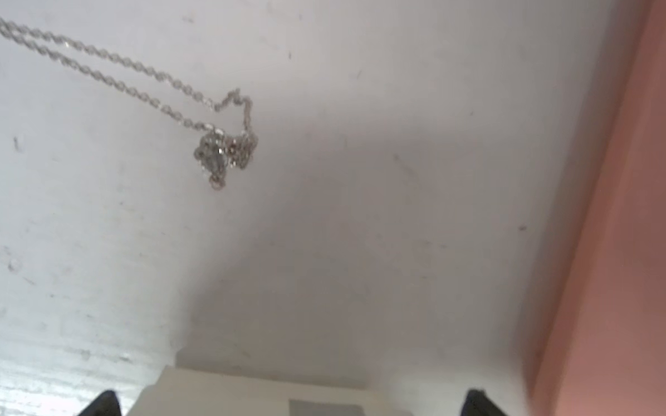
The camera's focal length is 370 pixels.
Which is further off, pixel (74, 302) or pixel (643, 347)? Pixel (643, 347)
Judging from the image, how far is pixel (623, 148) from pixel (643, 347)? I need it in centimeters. 6.4 cm
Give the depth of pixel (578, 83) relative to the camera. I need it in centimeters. 13.4 cm
